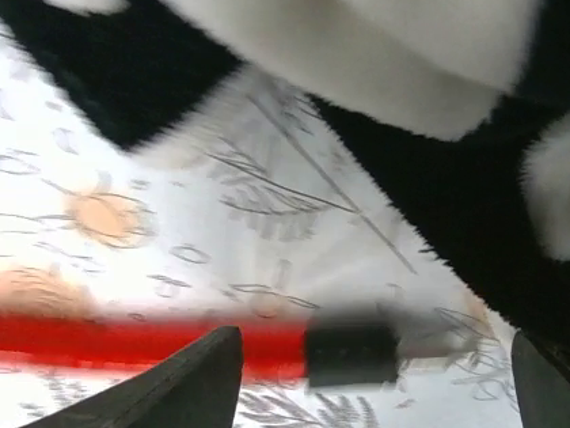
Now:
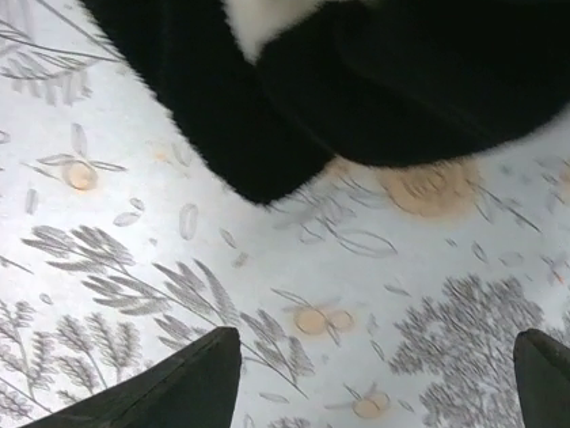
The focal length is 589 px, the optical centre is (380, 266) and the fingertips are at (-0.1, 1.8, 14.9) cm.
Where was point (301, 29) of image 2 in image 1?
out of view
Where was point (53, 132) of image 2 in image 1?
[257, 263]
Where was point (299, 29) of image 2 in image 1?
out of view
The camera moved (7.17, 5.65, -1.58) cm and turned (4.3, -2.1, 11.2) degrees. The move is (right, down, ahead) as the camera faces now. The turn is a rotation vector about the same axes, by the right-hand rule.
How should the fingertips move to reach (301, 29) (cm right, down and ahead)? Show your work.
Match in image 1: out of view, so can't triangulate
Depth by eye ~ 13.6 cm
Right of the camera = (x - centre x) * depth / focal length = (301 - 380) * 13.6 / 589 = -1.8 cm
Down from the camera = (y - centre y) * depth / focal length = (29 - 266) * 13.6 / 589 = -5.5 cm
Offset = (right, down, depth) - fingertips = (-1.8, -5.5, 13.6) - (-0.1, 1.8, 14.9) = (-1.7, -7.3, -1.3) cm
Between the fingers? no
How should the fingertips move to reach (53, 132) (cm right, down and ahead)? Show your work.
Match in image 1: (257, 263)
Lens distortion: small
With the camera's turn undone = (257, 263) rotated by (-4.3, 2.1, -11.2) degrees = (285, 329)
Shift in x = 285 - 53 = 232 px
Pixels from centre = 285 - 380 = -95 px
Depth = (focal length * move right - pixels from centre * move ahead) / shift = (589 * 7.17 - (-95) * (-1.58)) / 232 = (4223.13 - 150.1) / 232 = 4073.03 / 232 = 17.6 cm
Right of the camera = (x - centre x) * depth / focal length = (53 - 380) * 17.6 / 589 = -9.8 cm
Down from the camera = (y - centre y) * depth / focal length = (132 - 266) * 17.6 / 589 = -4.0 cm
Offset = (right, down, depth) - fingertips = (-9.8, -4.0, 17.6) - (-0.1, 1.8, 14.9) = (-9.7, -5.8, 2.7) cm
Between the fingers? no
